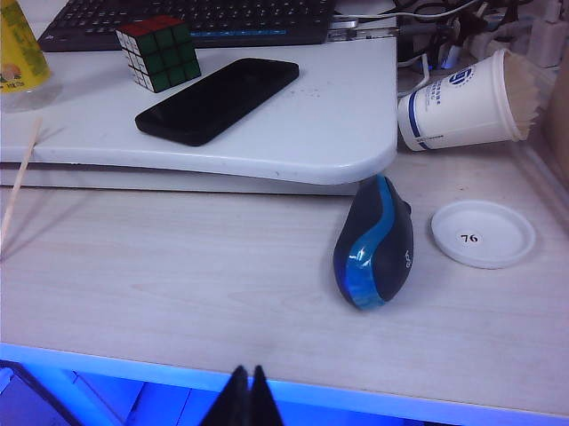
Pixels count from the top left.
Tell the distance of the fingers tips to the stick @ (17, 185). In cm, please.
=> Around 35.6 cm to the stick @ (17, 185).
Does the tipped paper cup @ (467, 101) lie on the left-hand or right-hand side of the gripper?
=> Right, judging by the image.
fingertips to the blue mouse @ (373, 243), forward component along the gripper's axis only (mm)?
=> The blue mouse @ (373, 243) is 115 mm ahead.
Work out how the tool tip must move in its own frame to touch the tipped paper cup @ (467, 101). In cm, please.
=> The gripper should go 14.3 cm right, 3.6 cm up and 22.8 cm forward.
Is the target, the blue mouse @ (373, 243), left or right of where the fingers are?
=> Hmm, right.
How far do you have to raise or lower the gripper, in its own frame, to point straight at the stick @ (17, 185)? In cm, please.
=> The gripper's vertical error to the stick @ (17, 185), expressed in its own frame, is 4.4 cm down.
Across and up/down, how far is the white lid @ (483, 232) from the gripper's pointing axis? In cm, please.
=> The sideways and vertical offset from the gripper's axis to the white lid @ (483, 232) is 14.8 cm right and 4.7 cm down.
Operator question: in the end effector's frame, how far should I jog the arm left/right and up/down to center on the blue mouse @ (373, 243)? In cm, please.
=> To center the blue mouse @ (373, 243) on the tool axis, the gripper moves 5.7 cm right and 2.3 cm down.
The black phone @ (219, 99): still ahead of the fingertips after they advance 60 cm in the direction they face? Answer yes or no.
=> no
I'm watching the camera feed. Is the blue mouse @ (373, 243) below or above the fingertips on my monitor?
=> The blue mouse @ (373, 243) appears above the fingertips in the shot.
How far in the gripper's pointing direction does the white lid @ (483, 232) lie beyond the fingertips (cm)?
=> Estimated 17.4 cm.
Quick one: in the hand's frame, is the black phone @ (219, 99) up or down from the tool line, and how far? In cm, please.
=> In the end effector's frame, the vertical correction needed to align with the black phone @ (219, 99) is 2.8 cm up.
